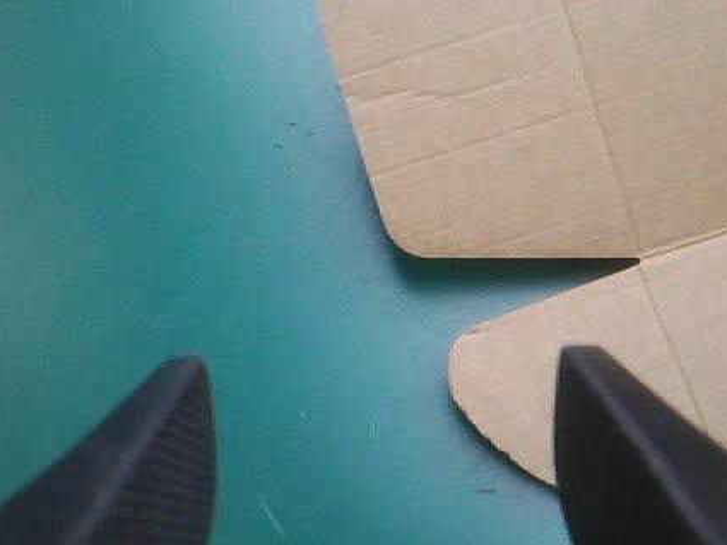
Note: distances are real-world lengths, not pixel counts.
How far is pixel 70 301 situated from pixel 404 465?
0.556ft

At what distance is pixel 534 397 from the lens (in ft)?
1.139

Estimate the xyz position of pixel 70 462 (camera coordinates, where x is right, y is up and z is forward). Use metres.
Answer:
(-0.031, -0.020, 0.092)

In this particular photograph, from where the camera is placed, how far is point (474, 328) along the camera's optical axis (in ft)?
1.177

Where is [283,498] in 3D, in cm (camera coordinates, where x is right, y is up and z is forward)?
(-3.2, -9.1, 35.5)

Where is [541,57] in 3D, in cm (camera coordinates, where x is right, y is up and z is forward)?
(7.2, 8.7, 33.5)

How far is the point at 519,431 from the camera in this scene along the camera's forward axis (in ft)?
1.129

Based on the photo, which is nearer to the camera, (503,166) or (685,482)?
(685,482)

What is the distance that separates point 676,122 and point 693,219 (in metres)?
0.040

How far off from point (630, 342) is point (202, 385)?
259 mm

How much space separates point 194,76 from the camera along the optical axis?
0.425 metres

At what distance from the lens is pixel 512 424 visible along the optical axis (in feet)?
1.133

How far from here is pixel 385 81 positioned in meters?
0.339

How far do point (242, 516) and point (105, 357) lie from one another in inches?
3.69

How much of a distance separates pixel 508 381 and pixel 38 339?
8.28 inches

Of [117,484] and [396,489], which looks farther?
[396,489]

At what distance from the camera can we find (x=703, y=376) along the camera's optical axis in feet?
1.085

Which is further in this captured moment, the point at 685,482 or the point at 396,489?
the point at 396,489

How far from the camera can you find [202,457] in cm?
11.7

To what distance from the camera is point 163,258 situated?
395 millimetres

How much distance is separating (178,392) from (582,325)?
267 millimetres
